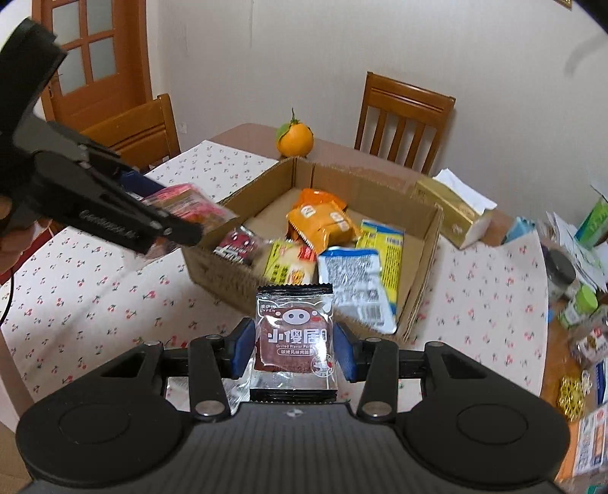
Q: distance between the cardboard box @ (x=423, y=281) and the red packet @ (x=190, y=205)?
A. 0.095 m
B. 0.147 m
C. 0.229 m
C. 0.229 m
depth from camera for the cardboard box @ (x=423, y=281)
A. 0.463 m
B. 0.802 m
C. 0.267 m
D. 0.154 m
C. 0.267 m
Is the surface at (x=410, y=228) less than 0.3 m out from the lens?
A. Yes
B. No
B. No
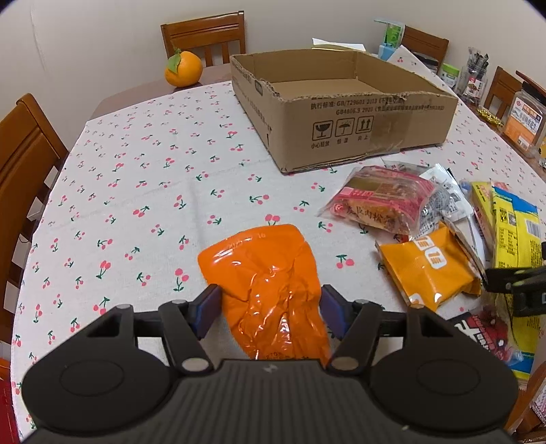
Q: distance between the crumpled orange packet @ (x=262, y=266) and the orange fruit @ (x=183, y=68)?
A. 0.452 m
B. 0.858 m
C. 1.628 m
A. 0.452 m
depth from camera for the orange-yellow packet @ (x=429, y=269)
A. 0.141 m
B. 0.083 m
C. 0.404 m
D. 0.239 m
A. 0.141 m
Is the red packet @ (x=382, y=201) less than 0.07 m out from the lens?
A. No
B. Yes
A. No
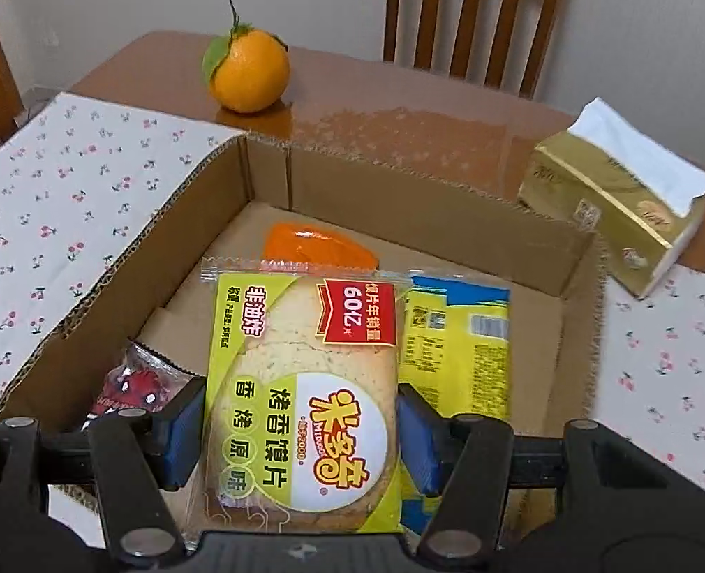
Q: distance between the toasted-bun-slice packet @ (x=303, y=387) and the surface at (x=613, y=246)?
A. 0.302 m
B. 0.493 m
A. 0.302 m
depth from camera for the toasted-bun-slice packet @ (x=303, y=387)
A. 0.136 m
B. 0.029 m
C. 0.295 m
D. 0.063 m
A. 0.136 m
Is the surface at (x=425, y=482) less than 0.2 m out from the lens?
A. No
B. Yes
B. Yes
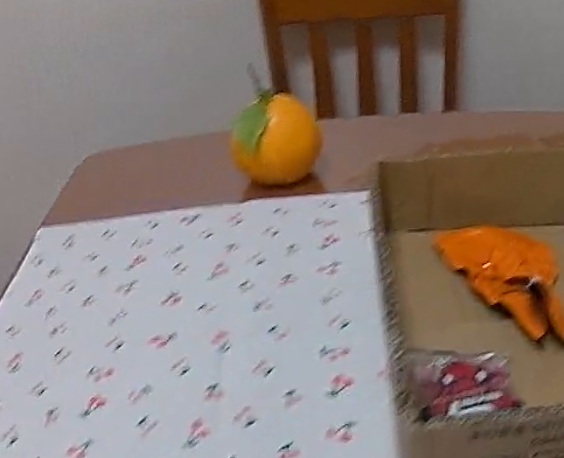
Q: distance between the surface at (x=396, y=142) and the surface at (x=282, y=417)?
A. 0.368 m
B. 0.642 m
A. 0.368 m
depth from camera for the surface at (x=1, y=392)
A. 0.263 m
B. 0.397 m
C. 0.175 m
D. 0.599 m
B. 0.397 m
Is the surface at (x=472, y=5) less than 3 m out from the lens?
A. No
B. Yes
B. Yes
